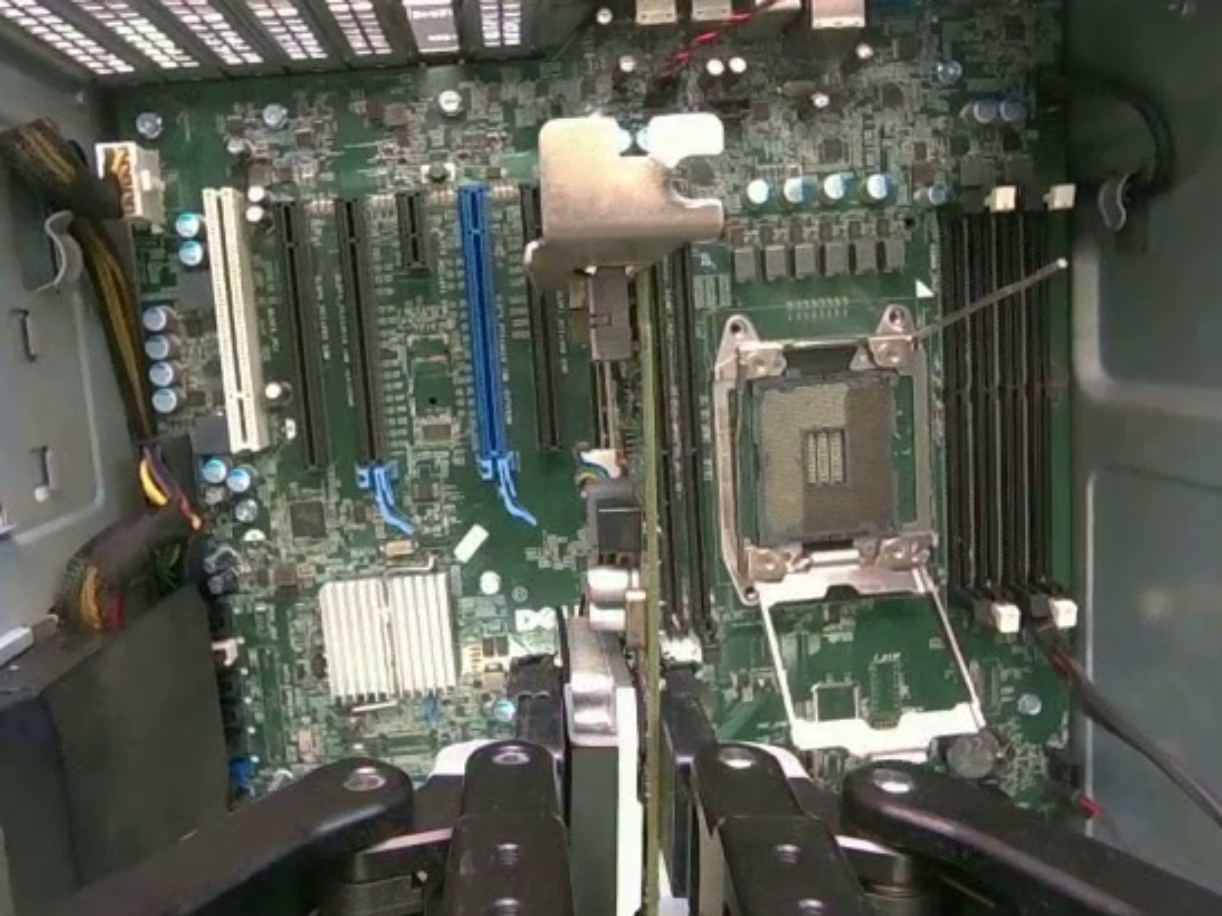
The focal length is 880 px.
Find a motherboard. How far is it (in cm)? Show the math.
Location: (412, 416)
Endpoints: (155, 402), (1064, 381)
Apparent size = √((1064 − 155)² + (402 − 381)²) = 909 px
True size ≈ 31.6 cm
Depth = focal length × true size ÷ apparent size = 880 × 31.6 ÷ 909 = 30.6 cm
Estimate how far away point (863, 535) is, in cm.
31.1
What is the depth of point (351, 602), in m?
0.302
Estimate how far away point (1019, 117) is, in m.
0.297
